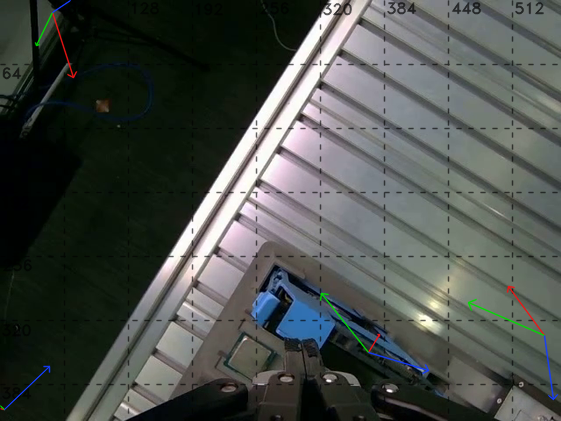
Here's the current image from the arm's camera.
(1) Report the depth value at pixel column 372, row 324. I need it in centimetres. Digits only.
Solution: 30.9
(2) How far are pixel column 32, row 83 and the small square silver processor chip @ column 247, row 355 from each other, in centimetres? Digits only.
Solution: 119.4
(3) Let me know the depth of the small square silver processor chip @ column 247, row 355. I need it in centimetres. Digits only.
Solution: 32.4
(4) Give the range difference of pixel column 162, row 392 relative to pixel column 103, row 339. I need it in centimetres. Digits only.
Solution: -79.9
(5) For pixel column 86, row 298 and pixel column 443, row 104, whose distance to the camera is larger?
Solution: pixel column 86, row 298
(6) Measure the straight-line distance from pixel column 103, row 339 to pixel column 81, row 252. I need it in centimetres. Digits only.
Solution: 30.2
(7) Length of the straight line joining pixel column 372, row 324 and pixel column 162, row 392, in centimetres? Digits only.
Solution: 21.7
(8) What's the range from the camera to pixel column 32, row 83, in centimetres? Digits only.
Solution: 107.9
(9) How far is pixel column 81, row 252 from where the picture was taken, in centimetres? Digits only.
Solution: 115.4
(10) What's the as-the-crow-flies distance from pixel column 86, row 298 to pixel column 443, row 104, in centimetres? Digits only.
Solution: 120.5
